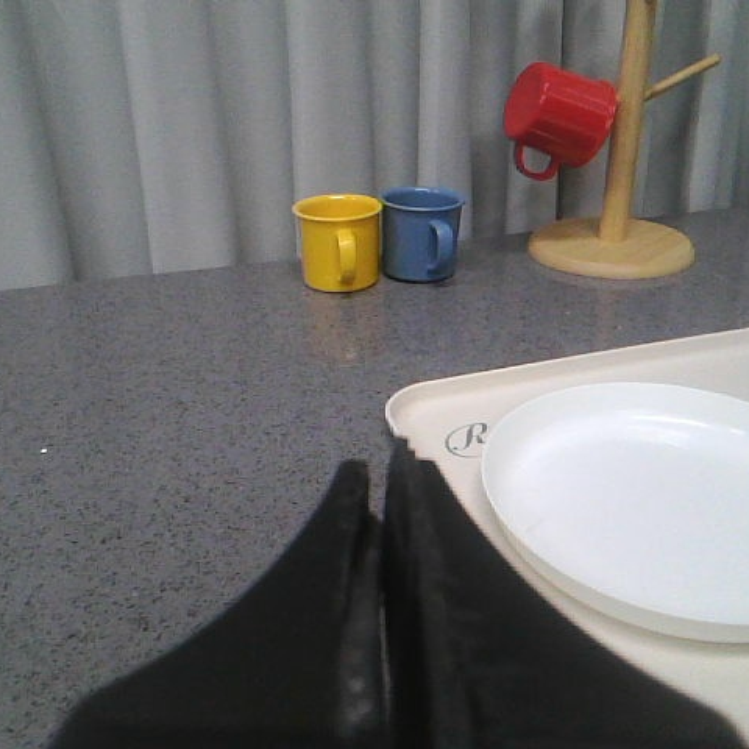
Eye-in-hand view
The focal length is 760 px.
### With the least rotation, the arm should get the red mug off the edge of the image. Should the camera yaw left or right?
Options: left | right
left

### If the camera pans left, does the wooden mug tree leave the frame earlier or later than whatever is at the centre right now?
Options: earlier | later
earlier

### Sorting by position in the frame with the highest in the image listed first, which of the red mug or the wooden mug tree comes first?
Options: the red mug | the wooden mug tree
the red mug

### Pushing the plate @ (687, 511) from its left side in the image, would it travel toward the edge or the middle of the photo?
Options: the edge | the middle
the edge

